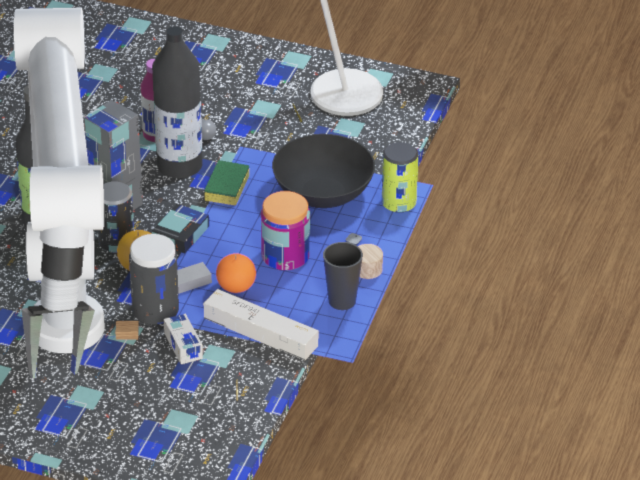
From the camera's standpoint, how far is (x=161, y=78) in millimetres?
4667

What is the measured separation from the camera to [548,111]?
20.220 feet

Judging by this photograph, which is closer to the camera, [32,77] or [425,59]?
[32,77]

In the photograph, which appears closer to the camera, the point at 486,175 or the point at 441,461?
the point at 441,461

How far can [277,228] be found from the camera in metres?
4.54

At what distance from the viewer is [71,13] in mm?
4183

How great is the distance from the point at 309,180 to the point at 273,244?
0.892 feet

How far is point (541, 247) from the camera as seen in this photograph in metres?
5.77

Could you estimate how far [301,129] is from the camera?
193.98 inches

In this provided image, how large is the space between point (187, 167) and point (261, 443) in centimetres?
73.5

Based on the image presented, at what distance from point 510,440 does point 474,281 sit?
1.672ft

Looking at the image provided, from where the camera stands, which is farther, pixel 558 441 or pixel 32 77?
pixel 558 441

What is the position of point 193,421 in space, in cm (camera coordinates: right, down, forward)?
(-21.5, 30.9, 430.2)

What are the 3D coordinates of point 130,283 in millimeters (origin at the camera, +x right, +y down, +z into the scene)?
(-335, 77, 4469)

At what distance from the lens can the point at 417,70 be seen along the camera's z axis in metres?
5.08

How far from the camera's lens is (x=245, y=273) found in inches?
177.79

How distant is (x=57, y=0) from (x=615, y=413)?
1460 mm

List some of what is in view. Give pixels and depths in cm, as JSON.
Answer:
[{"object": "box", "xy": [261, 324], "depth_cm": 443.5}]
